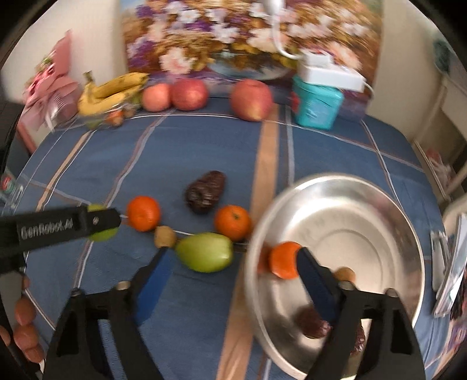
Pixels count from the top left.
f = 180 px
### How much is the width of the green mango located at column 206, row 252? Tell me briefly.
It measures about 3.5 centimeters.

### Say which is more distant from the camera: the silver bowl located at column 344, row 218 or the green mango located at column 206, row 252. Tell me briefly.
The silver bowl lies farther out.

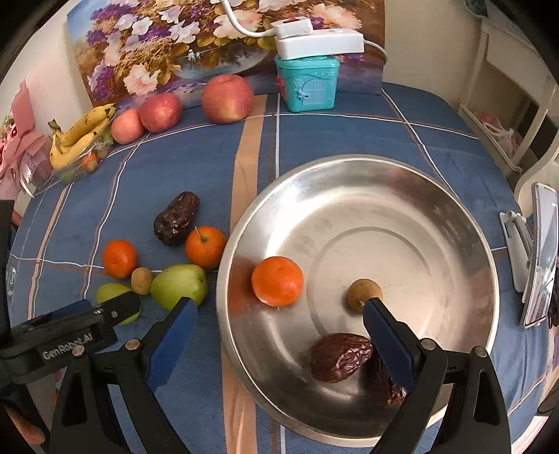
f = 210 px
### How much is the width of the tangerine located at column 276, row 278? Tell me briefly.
It measures about 3.5 centimeters.

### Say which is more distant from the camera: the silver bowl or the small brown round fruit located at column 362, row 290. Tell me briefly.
The silver bowl lies farther out.

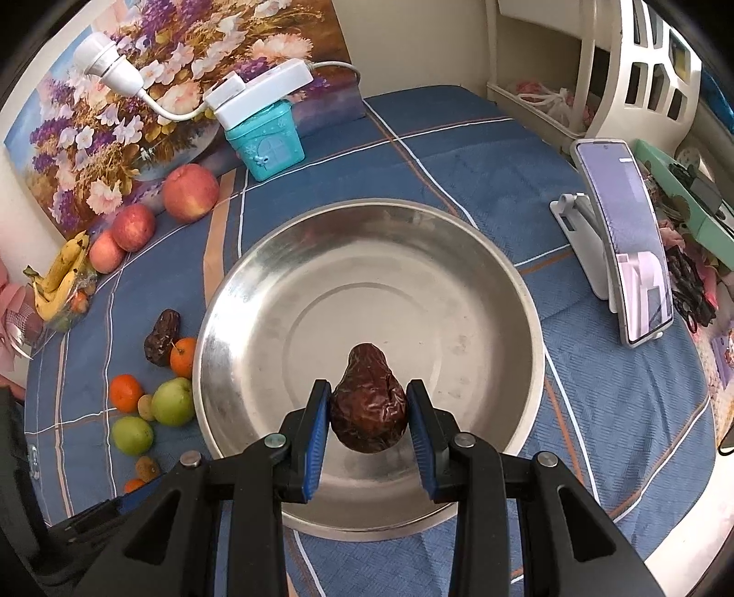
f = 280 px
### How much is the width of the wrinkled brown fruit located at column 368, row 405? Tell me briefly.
It measures about 3.0 centimeters.

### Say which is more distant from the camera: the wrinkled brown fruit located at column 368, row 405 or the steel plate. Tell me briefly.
The steel plate lies farther out.

